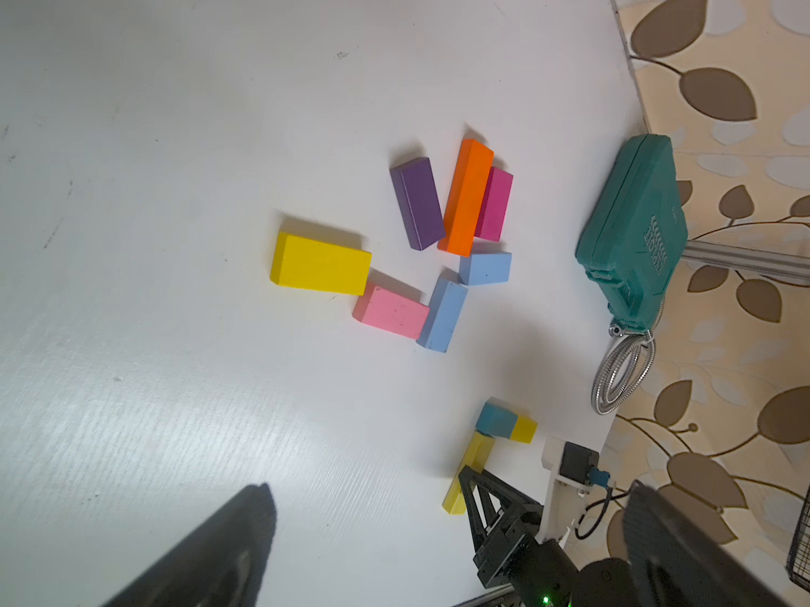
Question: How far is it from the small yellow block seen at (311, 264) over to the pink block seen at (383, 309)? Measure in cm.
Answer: 6.7 cm.

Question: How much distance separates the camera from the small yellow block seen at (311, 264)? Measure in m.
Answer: 0.229 m.

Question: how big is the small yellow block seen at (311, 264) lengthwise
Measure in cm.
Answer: 6.0 cm.

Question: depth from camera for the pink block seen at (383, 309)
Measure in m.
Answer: 0.277 m.

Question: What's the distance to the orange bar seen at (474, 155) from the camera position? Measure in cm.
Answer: 30.1 cm.

